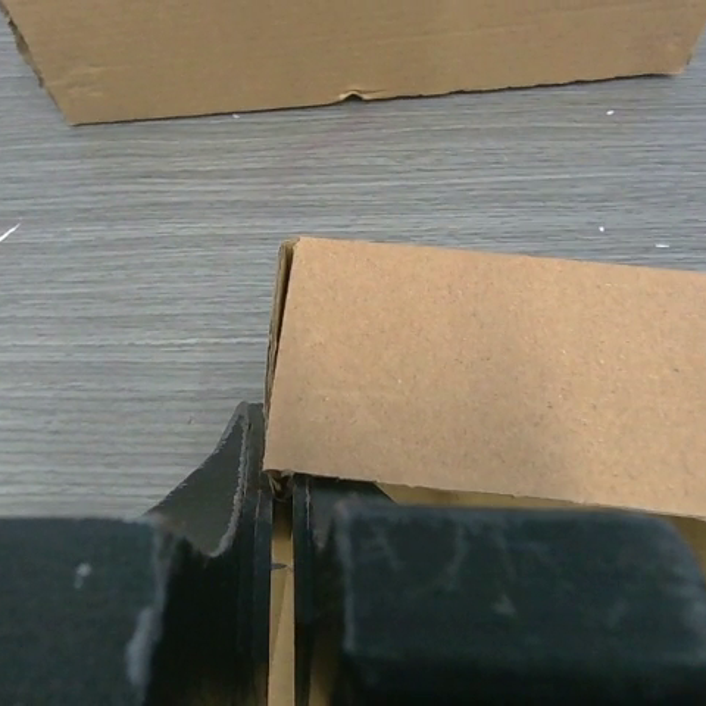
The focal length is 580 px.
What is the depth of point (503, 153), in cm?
22.9
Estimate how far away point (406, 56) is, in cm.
22.3
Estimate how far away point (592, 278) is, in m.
0.107
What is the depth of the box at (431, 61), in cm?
23.0
